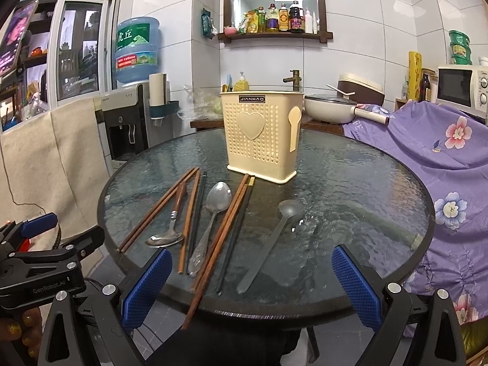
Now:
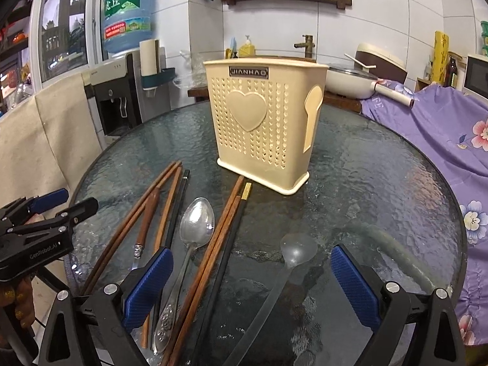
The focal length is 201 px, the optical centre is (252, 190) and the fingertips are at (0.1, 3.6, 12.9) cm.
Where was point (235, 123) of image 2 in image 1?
[242, 134]
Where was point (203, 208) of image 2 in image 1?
[223, 186]
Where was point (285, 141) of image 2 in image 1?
[277, 143]
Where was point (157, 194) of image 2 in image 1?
[185, 184]
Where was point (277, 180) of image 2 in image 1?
[273, 173]
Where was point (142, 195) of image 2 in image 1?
[172, 186]
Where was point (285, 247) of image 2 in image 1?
[282, 207]
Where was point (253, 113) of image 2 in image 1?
[255, 126]
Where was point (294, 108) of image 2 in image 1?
[282, 121]
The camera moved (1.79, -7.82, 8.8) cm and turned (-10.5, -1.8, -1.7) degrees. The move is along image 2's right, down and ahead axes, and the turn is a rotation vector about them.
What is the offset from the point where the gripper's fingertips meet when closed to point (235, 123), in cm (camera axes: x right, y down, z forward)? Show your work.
Same point in image 1: (242, 134)
Lens distortion: small
Without the rotation = (242, 134) rotated by (10.5, 1.8, 1.7) degrees = (250, 92)
Shift in y = 92 - 123 = -31 px
Pixels from centre = 92 - 190 = -98 px
Depth = (focal length * move down - pixels from centre * move ahead) / shift = (201 * (-7.82) - (-98) * 8.8) / (-31) = (-1571.82 - (-862.4)) / (-31) = -709.42 / (-31) = 22.9 cm
Right of the camera: about -2.0 cm
Down from the camera: about -7.9 cm
From the fingertips = (right, down, depth) - fingertips = (-2.0, -7.9, 22.9) - (0.1, 3.6, 12.9) = (-2.1, -11.5, 10.0) cm
Would closing now pinch that exact spot? no
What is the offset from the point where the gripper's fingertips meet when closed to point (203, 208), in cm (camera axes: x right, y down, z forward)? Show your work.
Same point in image 1: (223, 186)
Lens distortion: small
Without the rotation = (223, 186) rotated by (10.5, 1.8, 1.7) degrees = (230, 148)
Shift in y = 148 - 208 = -60 px
Pixels from centre = 148 - 190 = -42 px
Depth = (focal length * move down - pixels from centre * move ahead) / shift = (201 * (-7.82) - (-42) * 8.8) / (-60) = (-1571.82 - (-369.6)) / (-60) = -1202.22 / (-60) = 20.0 cm
Right of the camera: about -5.0 cm
Down from the camera: about 1.9 cm
From the fingertips = (right, down, depth) - fingertips = (-5.0, 1.9, 20.0) - (0.1, 3.6, 12.9) = (-5.1, -1.7, 7.1) cm
Would closing now pinch that exact spot? no
